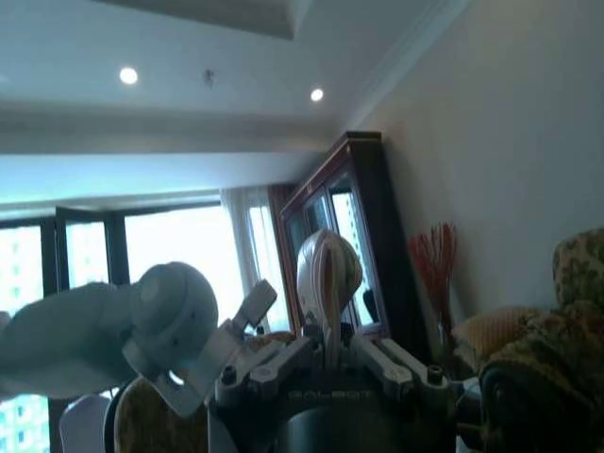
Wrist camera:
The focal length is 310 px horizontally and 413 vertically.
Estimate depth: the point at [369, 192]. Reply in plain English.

It's about 2.7 metres away.

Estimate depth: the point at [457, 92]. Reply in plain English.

It's about 2.2 metres away.

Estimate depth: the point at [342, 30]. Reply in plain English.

It's about 2.3 metres away.

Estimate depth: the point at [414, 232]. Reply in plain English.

It's about 2.7 metres away.

